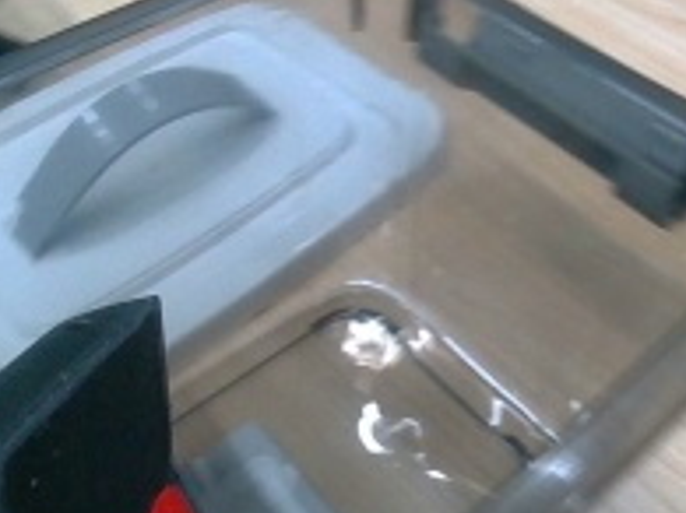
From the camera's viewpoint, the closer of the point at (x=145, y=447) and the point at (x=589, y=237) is the point at (x=145, y=447).
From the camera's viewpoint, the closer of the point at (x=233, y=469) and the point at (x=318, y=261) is the point at (x=233, y=469).
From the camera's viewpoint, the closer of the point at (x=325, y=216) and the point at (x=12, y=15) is the point at (x=325, y=216).
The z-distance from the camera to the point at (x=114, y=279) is 31.3 centimetres.
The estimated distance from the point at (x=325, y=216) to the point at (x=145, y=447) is 24.5 centimetres.
